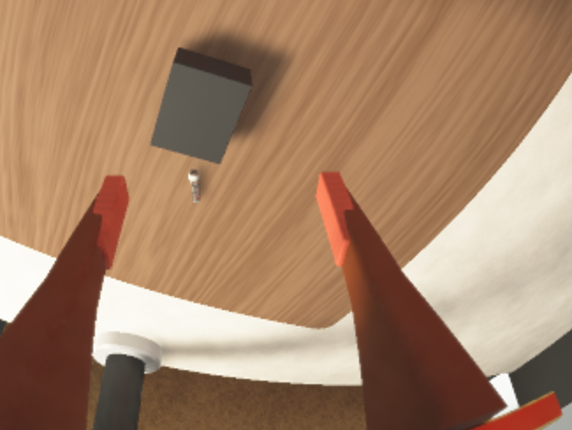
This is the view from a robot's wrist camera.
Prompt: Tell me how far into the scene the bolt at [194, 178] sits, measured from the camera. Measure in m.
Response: The bolt at [194, 178] sits about 0.241 m away.

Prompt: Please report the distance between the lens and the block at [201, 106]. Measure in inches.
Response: Estimated at 7.4 in.

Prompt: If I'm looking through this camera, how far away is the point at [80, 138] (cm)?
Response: Approximately 21.5 cm.

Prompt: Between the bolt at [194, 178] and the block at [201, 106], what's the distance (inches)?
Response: About 2.6 in, straight-line.

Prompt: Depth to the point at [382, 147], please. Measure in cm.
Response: 25.2 cm, roughly.

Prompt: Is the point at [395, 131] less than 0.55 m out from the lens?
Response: yes

